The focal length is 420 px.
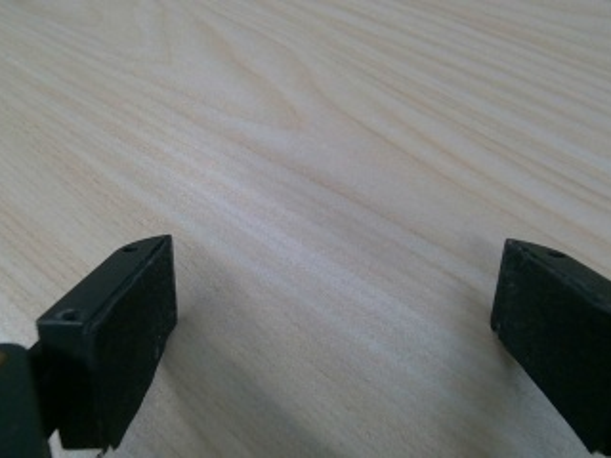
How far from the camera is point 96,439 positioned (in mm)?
61

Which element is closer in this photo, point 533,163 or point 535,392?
point 535,392

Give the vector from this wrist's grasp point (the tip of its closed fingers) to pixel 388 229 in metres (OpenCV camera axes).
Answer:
(0.018, -0.006, 0.005)

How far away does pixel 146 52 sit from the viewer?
14.9 cm

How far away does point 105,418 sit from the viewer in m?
0.062

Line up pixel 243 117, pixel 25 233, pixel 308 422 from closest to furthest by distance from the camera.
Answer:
pixel 308 422 → pixel 25 233 → pixel 243 117

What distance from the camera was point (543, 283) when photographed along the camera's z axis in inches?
3.03

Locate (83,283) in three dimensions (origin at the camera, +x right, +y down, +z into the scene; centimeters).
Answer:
(-3.7, 0.9, 6.7)

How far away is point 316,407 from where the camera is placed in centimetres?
9.5

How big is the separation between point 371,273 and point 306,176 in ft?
0.117

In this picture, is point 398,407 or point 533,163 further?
point 533,163

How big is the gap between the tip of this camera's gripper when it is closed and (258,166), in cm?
3.5

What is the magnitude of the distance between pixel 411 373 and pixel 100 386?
0.069m

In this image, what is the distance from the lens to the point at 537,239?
0.118 m

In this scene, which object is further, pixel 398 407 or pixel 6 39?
pixel 6 39

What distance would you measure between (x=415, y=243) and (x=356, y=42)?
8.4 centimetres

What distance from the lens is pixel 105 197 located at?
12.0 centimetres

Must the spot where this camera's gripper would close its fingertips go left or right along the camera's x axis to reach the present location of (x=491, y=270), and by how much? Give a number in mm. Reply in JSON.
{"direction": "right", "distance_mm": 45}

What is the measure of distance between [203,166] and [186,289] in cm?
3.9

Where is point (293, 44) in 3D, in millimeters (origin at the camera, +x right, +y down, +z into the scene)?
(-5, -69, 154)

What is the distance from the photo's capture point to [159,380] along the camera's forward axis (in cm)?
9.6

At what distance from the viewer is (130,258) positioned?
76mm

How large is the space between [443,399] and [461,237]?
0.044 metres

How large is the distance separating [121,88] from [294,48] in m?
0.064

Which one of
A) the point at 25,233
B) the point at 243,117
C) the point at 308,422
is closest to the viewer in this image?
the point at 308,422

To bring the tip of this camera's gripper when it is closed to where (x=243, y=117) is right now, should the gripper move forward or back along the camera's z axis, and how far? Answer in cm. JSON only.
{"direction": "forward", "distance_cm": 2.3}

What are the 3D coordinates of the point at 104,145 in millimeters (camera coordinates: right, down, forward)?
(-64, -26, 129)
